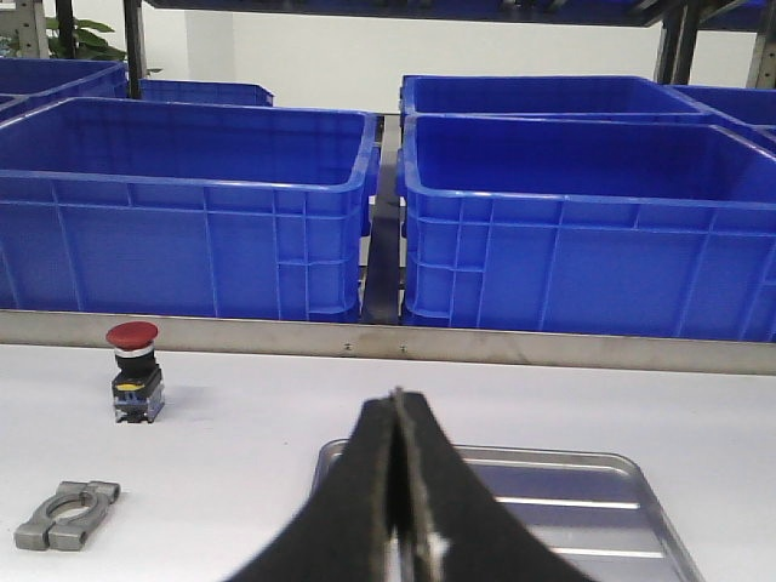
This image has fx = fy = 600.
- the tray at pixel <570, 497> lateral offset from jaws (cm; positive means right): 12.4
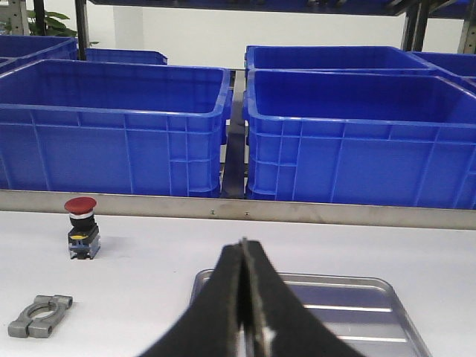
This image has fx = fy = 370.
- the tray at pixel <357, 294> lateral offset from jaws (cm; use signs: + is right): 13.8
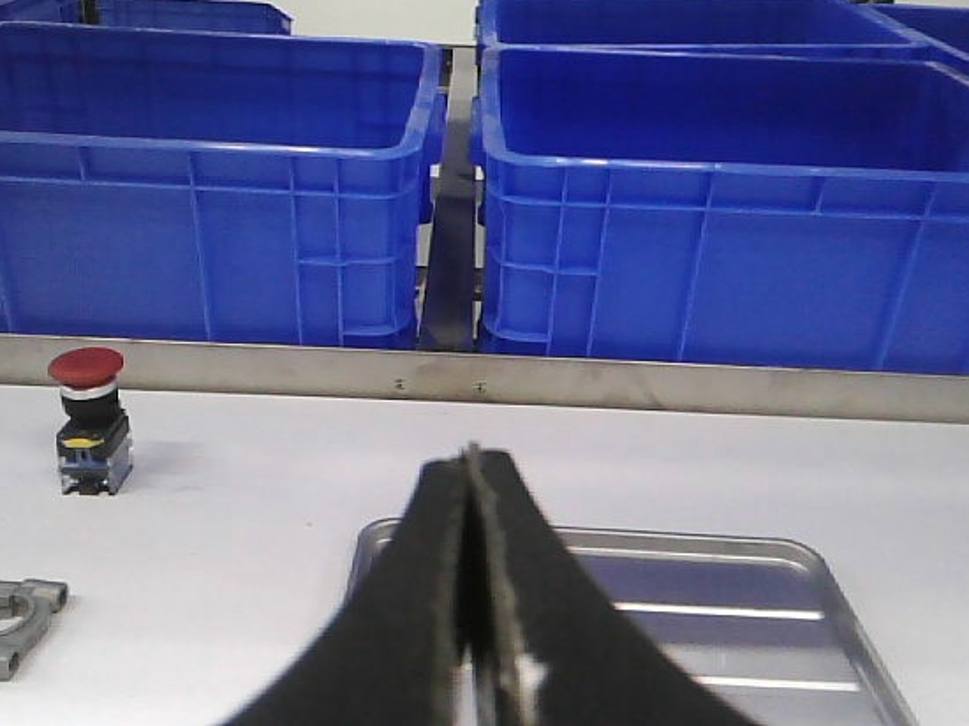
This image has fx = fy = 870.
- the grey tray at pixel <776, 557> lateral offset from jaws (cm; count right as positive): 15.9
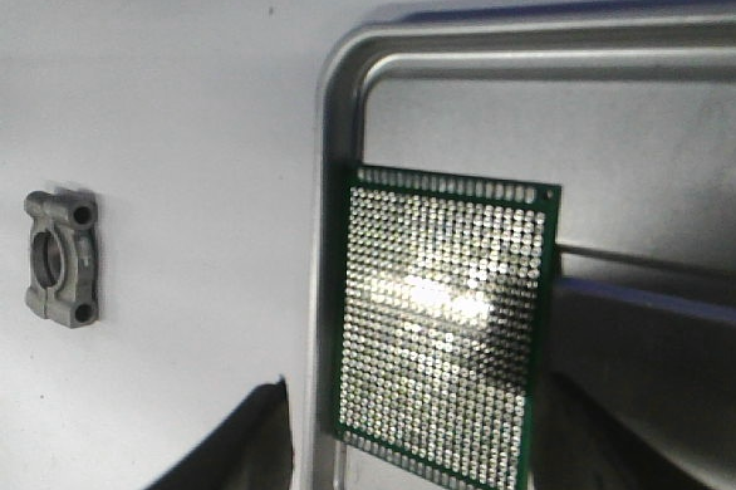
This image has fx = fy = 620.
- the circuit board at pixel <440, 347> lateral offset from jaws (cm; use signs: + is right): 0.7
